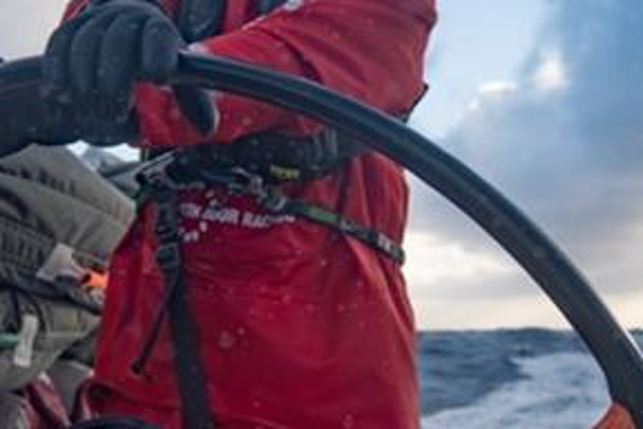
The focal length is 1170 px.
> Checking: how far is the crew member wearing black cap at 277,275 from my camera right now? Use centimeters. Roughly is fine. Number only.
185
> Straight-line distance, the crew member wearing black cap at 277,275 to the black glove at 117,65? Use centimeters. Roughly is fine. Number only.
75
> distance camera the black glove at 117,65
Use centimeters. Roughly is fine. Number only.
113
